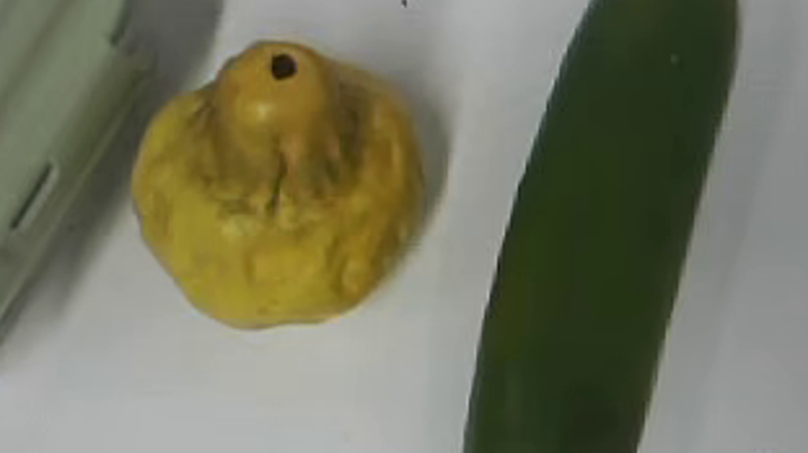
Q: Is the pear less than 100 mm in width?
a: Yes
b: No
A: a
Q: Tell me: right or left, which way does the pear have to move to be centred across the width of the photo?
a: left
b: right
A: b
